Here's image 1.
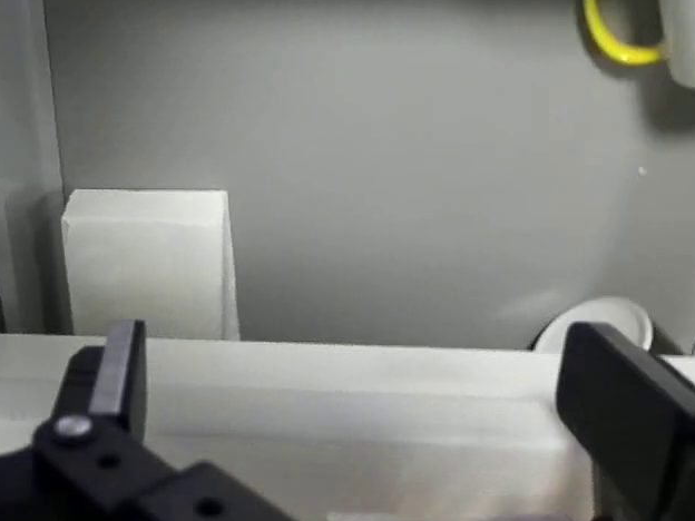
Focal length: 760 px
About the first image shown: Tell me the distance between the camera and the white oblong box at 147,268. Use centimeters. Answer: 51.3
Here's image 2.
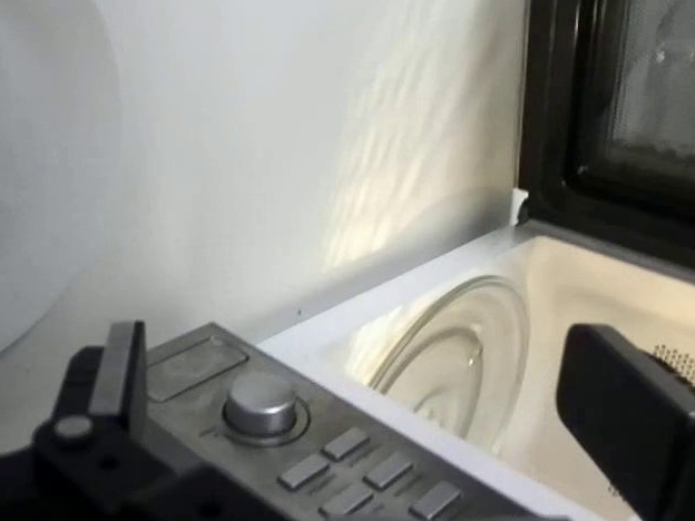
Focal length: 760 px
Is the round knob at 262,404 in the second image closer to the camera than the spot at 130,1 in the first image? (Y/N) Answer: Y
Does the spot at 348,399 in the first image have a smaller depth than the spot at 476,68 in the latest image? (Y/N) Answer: Y
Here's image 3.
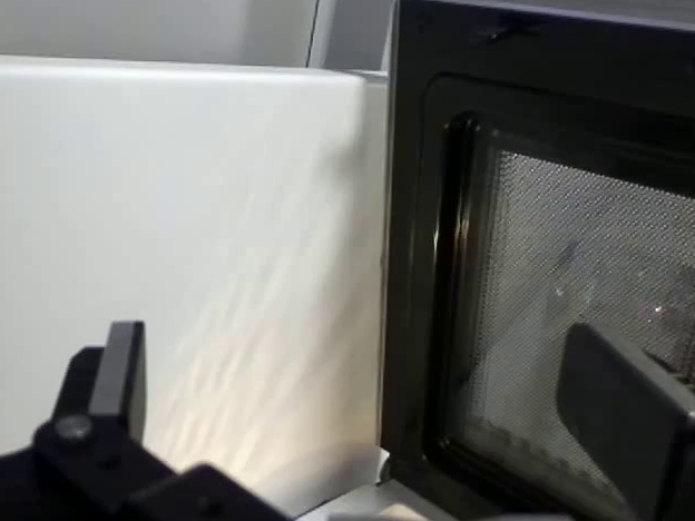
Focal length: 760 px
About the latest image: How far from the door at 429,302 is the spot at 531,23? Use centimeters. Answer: 18.4
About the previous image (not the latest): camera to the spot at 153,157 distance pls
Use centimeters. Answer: 34.8
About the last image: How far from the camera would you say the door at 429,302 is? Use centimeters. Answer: 49.7
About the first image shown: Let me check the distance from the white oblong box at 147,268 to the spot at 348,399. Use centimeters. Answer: 17.6
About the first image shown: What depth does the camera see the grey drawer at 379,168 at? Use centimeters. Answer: 53.8
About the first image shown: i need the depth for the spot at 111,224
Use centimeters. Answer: 49.5
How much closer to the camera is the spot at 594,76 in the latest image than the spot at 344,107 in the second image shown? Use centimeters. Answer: 7.1
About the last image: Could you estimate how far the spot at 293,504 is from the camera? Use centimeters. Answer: 54.4
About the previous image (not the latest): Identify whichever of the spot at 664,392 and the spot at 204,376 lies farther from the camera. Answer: spot at 204,376
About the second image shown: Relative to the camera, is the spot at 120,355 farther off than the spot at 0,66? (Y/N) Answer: N
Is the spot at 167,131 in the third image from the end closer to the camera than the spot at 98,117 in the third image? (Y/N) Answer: N
